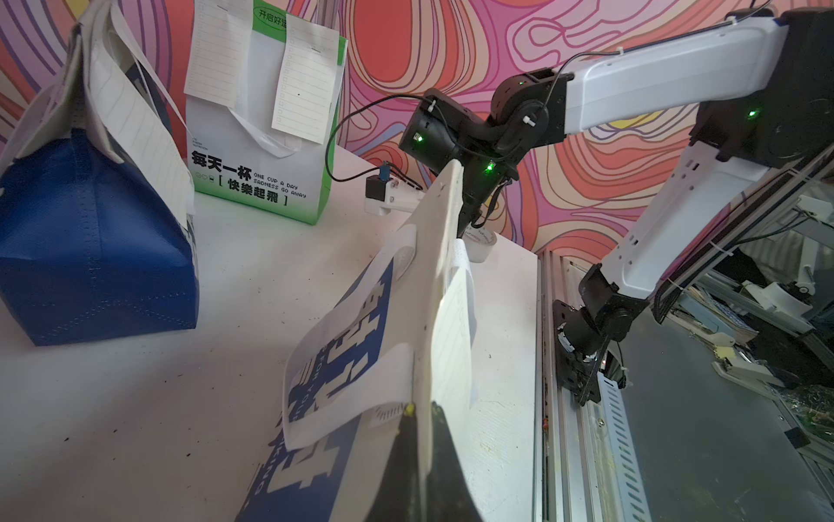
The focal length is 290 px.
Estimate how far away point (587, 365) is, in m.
0.49
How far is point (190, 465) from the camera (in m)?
0.25
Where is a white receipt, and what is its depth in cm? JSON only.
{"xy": [311, 55], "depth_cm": 40.5}
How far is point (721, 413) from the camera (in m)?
0.54
